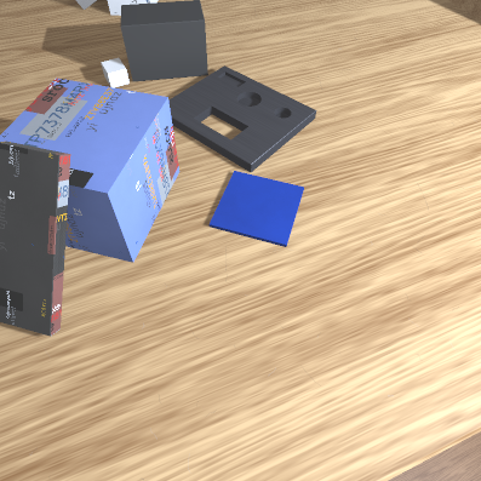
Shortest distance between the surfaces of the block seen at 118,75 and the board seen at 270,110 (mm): 69
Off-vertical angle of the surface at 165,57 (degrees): 0
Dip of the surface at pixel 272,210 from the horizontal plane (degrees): 0
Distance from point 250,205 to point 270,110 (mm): 126
